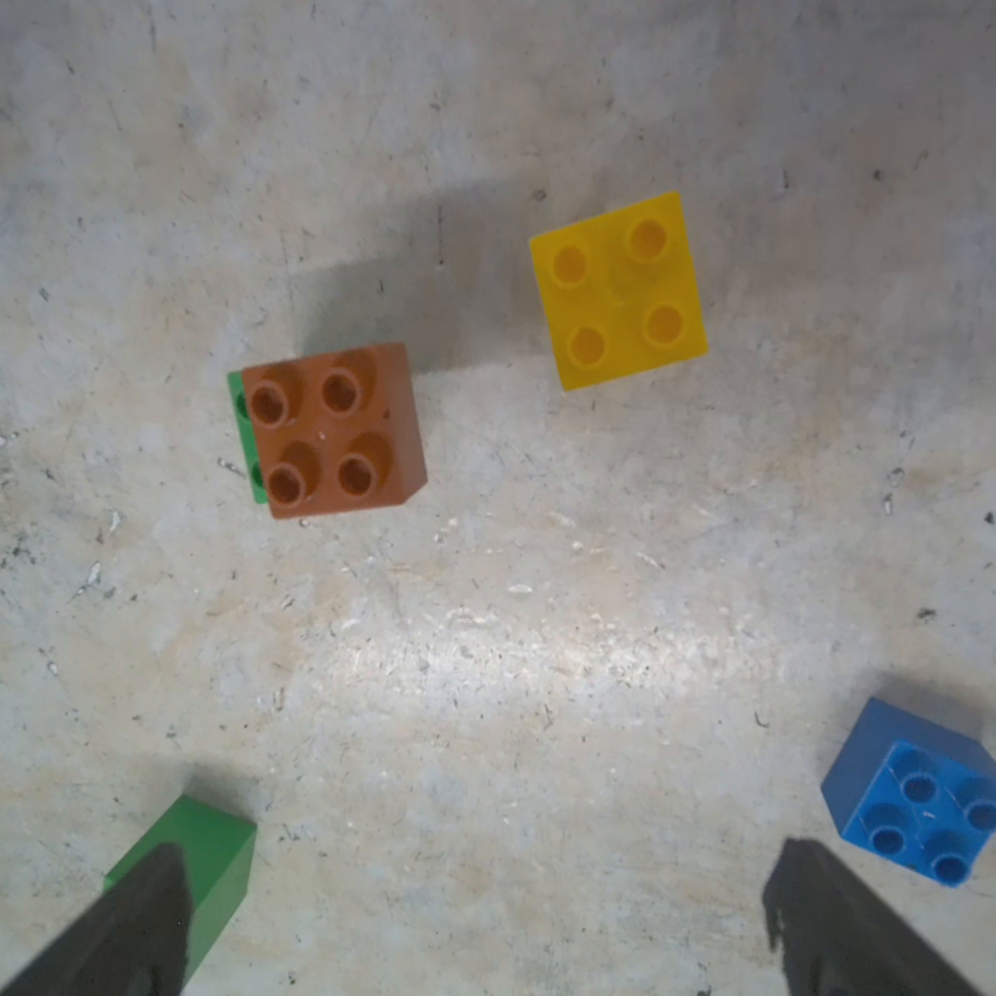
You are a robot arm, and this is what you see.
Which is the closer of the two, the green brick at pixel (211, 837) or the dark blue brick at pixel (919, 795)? the dark blue brick
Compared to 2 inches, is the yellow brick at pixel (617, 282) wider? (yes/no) no
